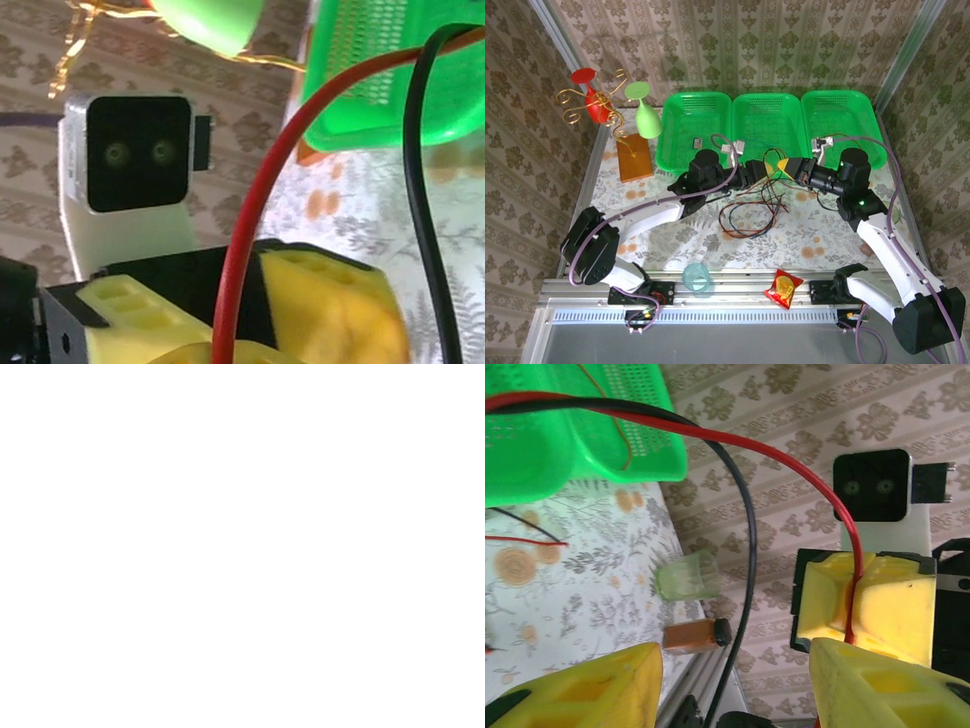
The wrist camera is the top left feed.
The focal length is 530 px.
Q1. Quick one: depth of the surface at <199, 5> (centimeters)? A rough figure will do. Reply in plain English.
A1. The surface at <199, 5> lies at roughly 47 cm from the camera.

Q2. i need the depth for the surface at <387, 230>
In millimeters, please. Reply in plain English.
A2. Relative to the camera, the surface at <387, 230> sits at a depth of 520 mm.

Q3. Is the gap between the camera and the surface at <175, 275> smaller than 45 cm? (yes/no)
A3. Yes

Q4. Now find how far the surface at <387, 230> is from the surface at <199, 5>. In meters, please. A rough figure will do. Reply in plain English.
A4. The vector from the surface at <199, 5> to the surface at <387, 230> has a length of 0.28 m.

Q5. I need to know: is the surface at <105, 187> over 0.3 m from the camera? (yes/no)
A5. No

